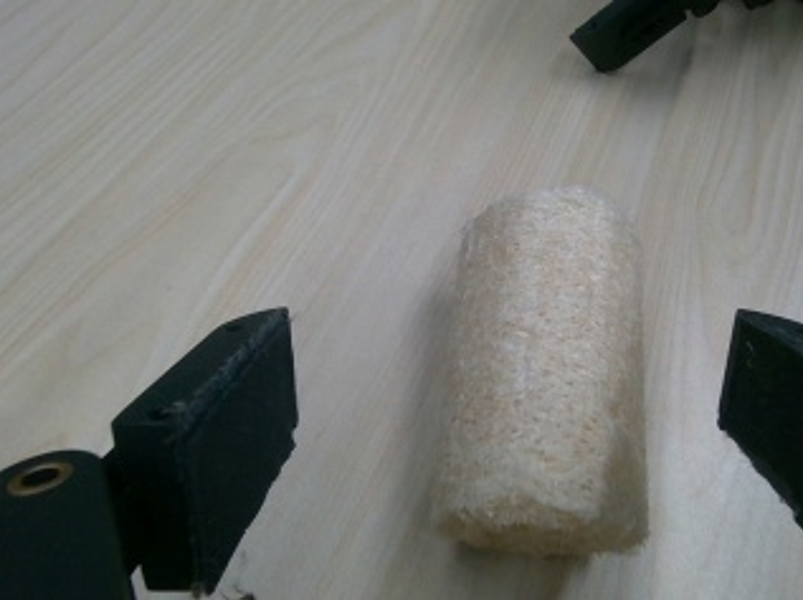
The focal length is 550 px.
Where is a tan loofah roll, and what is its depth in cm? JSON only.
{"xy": [548, 368], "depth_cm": 11.4}
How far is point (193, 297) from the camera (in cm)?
17.7
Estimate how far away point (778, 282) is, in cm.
18.4
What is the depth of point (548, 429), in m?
0.11
